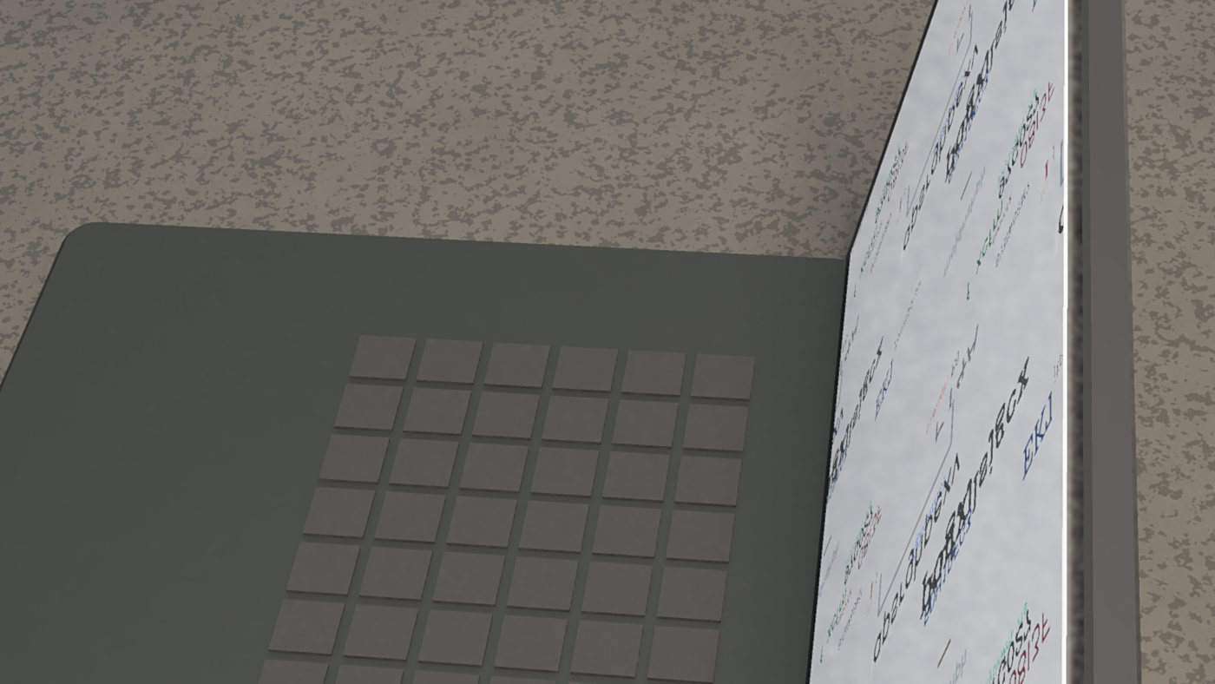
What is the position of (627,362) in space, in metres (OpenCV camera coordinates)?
(0.005, 0.006, 0.658)

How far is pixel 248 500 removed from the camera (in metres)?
0.632

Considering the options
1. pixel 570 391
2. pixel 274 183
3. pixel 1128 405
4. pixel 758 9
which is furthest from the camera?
pixel 758 9

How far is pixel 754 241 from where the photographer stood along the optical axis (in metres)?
0.709

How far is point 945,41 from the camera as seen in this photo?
578 mm

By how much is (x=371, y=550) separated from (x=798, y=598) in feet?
0.362

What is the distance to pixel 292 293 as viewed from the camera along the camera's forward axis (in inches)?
27.05

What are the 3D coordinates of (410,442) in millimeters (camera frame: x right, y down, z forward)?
(-53, 27, 642)

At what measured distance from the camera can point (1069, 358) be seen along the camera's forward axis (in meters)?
0.372

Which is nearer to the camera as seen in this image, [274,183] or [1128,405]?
[1128,405]

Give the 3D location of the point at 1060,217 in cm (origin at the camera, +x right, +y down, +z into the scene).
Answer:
(7.6, -2.1, 40.0)

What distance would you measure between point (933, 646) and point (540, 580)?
19.4 centimetres

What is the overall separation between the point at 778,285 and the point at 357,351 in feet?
0.395

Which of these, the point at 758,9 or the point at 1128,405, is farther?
the point at 758,9

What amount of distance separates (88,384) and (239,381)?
42 mm

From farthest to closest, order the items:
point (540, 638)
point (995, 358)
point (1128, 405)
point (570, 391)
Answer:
point (570, 391)
point (540, 638)
point (995, 358)
point (1128, 405)

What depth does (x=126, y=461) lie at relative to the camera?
644 millimetres

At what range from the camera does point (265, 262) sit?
697mm

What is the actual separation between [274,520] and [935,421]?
0.711 feet

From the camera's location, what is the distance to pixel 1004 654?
0.369 metres

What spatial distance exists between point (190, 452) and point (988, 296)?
272 millimetres

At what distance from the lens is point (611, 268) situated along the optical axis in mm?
687

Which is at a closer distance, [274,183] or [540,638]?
[540,638]
